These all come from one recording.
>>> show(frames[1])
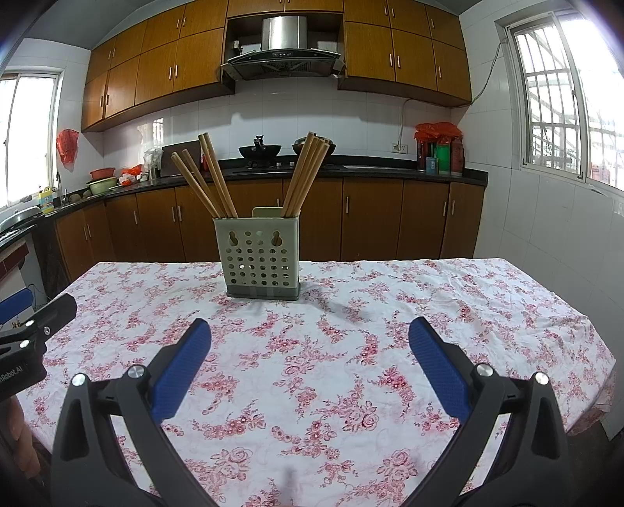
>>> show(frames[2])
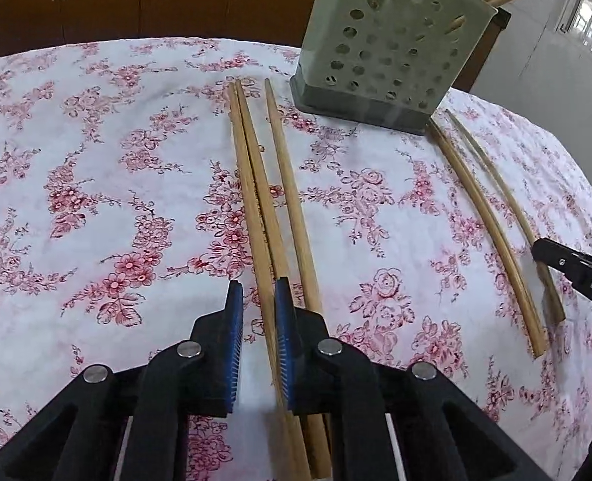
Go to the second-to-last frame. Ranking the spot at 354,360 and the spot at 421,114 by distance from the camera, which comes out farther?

The spot at 421,114.

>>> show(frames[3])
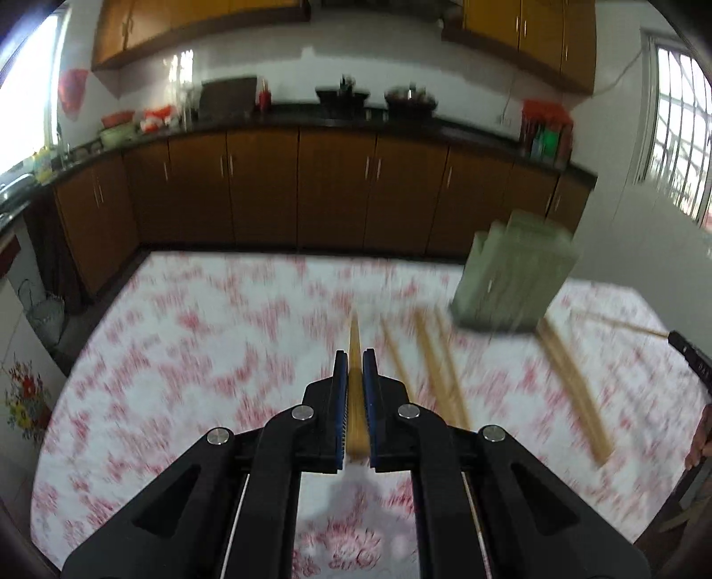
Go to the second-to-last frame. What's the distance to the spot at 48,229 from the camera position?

About 119 millimetres.

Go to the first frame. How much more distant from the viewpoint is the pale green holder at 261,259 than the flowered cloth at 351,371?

About 117 millimetres.

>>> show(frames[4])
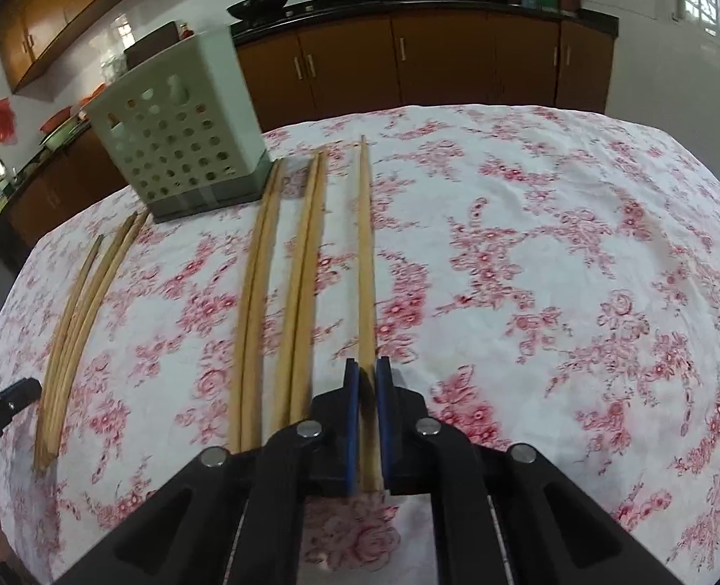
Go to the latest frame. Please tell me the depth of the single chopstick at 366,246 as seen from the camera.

About 178 millimetres.

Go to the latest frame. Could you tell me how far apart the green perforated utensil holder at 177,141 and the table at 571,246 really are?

About 281 millimetres.

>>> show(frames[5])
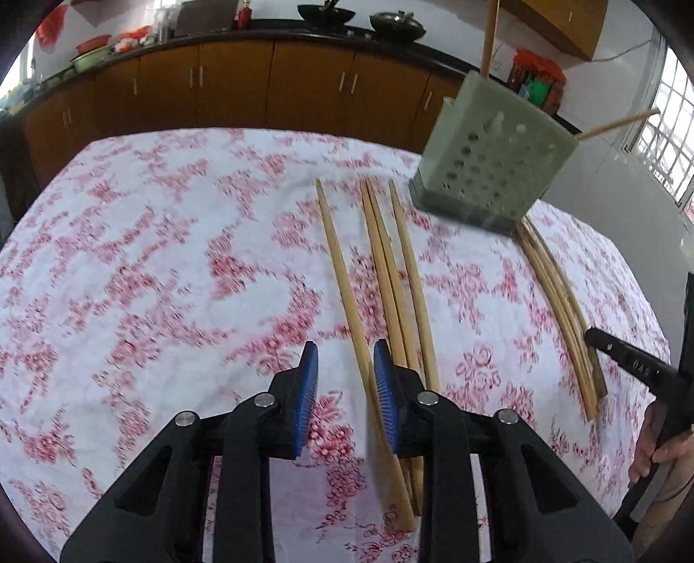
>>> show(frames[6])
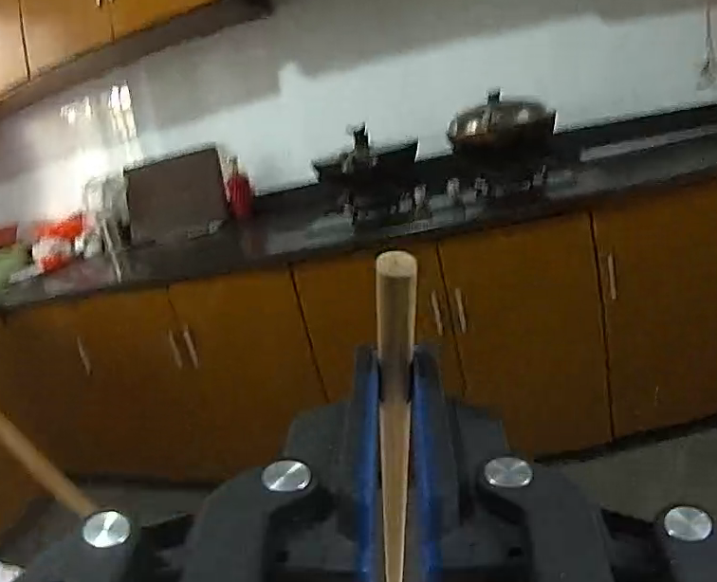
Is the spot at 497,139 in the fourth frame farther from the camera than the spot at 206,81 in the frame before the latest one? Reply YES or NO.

NO.

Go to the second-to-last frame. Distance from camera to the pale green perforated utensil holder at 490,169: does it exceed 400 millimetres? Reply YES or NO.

NO.

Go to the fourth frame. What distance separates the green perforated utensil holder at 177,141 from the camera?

About 184 millimetres.

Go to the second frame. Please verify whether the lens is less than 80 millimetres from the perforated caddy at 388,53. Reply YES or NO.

NO.

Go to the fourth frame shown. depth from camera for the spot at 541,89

About 1054 millimetres.

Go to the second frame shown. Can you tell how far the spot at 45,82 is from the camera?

About 175 millimetres.

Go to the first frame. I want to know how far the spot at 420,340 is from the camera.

About 94 millimetres.

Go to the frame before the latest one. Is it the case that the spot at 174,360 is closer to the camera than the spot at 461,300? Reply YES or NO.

YES.

